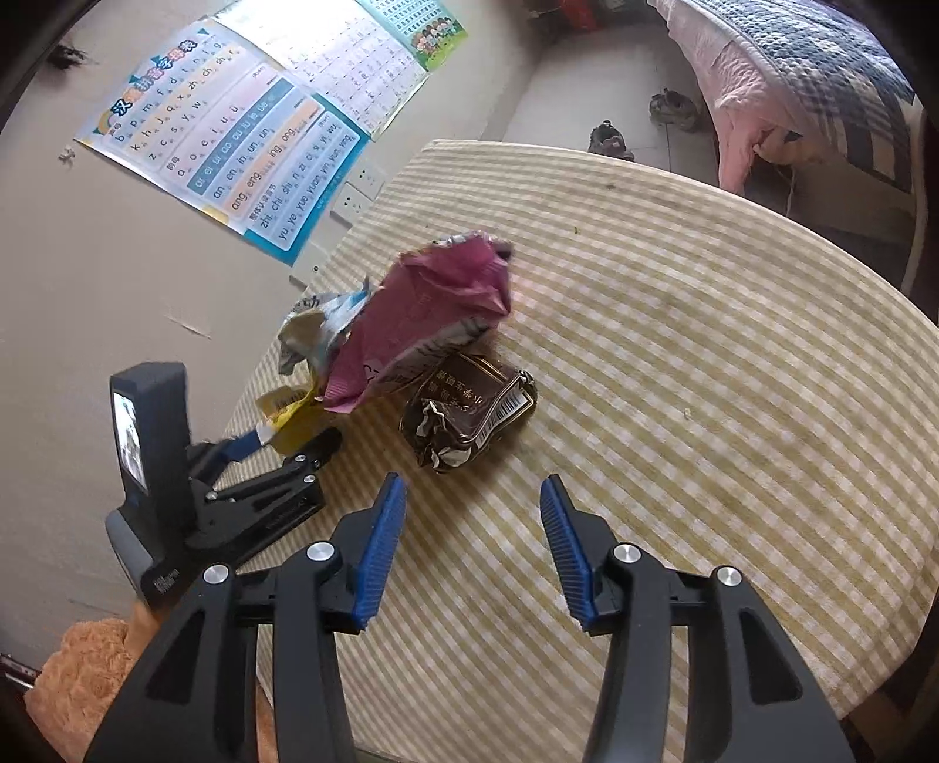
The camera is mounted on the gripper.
The width of the dark printed packet is sixty millimetres.
The dark printed packet is at a depth of one hundred sixty-eight millimetres.
